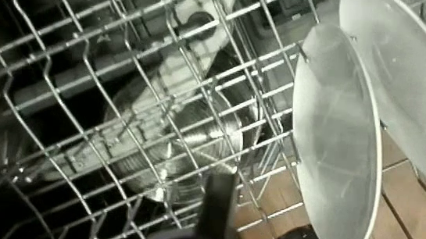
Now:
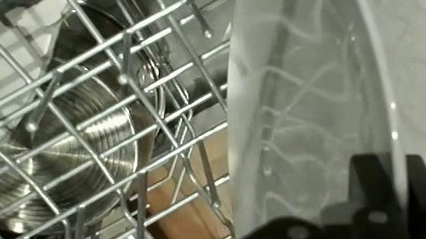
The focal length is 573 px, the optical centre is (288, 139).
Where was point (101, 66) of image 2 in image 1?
[234, 81]
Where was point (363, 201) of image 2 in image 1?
on the gripper
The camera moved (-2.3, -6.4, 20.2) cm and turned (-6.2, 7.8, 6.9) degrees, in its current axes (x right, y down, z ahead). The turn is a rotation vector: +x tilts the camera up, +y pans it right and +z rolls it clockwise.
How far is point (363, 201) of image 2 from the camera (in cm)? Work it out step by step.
Same point in image 1: it moves with the camera, so can't triangulate
Depth by eye: about 14.0 cm
